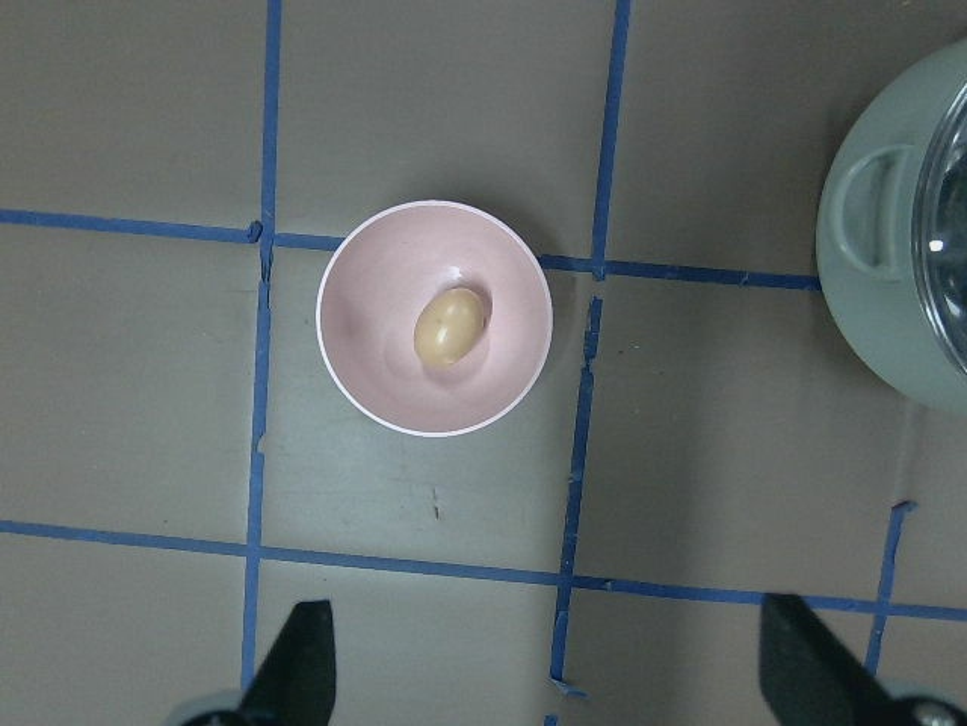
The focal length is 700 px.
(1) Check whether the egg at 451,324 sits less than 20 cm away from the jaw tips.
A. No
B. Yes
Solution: A
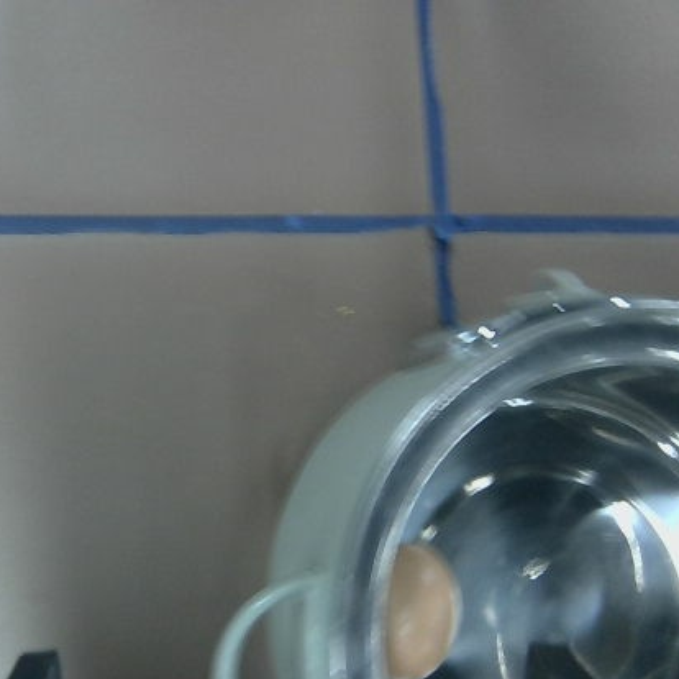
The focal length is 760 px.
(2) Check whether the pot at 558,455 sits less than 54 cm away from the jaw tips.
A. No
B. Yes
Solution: B
